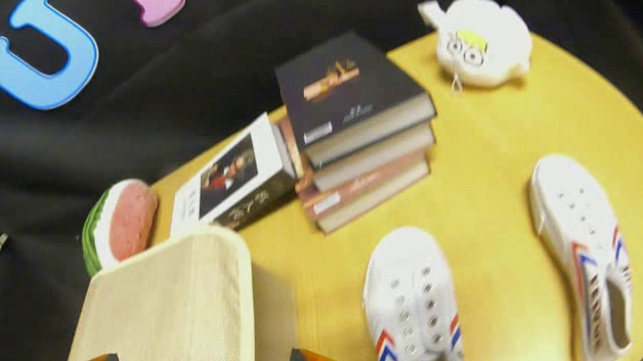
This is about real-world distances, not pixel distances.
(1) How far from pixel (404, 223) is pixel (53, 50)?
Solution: Roughly 31.8 inches.
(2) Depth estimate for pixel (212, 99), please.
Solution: Around 29.4 inches.
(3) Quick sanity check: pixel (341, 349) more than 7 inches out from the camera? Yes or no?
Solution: Yes.
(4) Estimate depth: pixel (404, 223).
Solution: Somewhere near 15.5 inches.
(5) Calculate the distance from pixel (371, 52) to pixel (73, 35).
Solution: Roughly 24.5 inches.
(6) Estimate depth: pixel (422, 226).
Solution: Around 14.9 inches.
